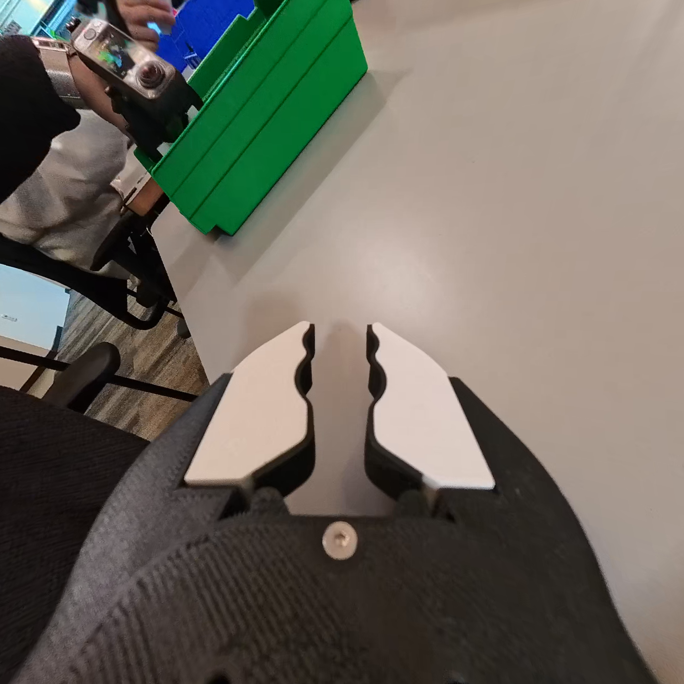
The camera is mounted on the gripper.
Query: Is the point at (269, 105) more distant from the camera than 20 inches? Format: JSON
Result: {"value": false}
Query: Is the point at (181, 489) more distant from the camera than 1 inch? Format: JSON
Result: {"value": true}
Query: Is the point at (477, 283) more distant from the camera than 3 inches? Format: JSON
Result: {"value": true}
